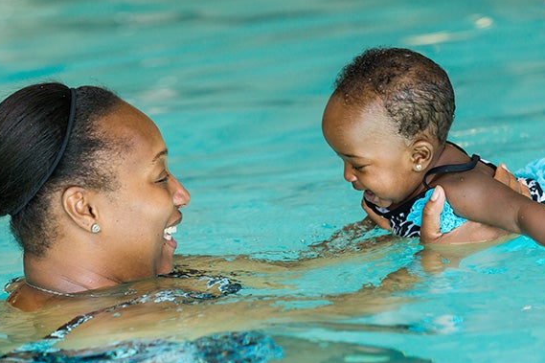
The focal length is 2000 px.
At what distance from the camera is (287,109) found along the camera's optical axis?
505 inches

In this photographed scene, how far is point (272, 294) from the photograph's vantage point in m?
6.70

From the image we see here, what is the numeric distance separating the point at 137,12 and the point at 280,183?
764cm

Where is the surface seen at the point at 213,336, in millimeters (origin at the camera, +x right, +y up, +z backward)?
(-169, -442, -5686)

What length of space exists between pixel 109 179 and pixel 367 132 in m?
1.70

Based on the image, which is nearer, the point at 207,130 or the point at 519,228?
the point at 519,228

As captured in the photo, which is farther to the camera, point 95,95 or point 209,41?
point 209,41

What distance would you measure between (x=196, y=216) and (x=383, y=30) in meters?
6.16

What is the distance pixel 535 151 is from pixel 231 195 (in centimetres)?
165

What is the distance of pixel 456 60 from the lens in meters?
14.1

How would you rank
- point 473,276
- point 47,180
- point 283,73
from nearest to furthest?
point 47,180, point 473,276, point 283,73

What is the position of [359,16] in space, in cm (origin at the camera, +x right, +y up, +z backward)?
(71, 135, -1635)

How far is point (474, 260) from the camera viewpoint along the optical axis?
724cm

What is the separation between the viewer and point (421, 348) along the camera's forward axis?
5985mm

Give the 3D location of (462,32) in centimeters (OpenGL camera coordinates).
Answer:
(144, 114, -1518)

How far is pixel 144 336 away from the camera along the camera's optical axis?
5.63m

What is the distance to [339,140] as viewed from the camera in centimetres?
742

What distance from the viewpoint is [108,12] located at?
17.8 m

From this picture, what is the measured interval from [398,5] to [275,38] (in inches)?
64.6

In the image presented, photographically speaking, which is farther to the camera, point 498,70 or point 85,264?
point 498,70

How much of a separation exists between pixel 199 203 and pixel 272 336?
166 inches

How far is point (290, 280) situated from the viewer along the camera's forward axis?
23.7 ft

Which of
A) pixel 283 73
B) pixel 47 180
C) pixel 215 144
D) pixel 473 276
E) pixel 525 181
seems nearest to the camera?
pixel 47 180
